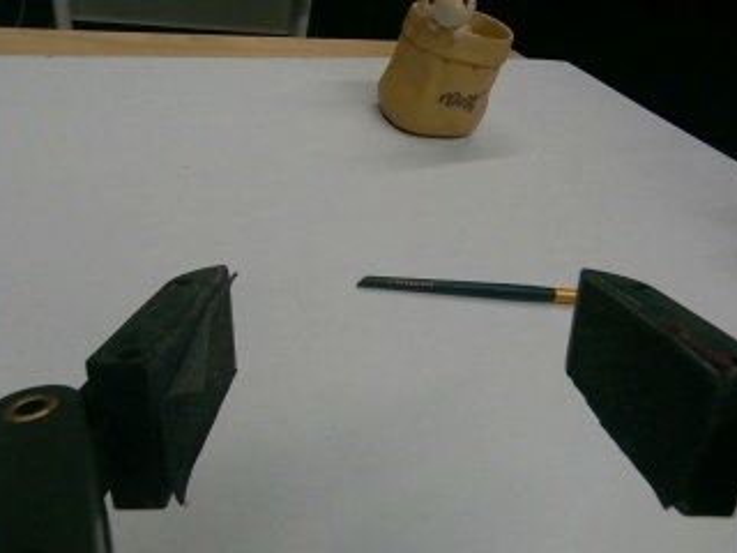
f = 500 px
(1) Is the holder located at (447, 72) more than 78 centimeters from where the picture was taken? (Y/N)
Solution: N
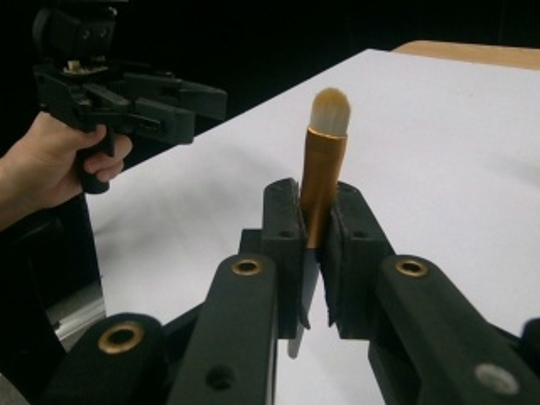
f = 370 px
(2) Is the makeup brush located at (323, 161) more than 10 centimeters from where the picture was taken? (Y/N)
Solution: N
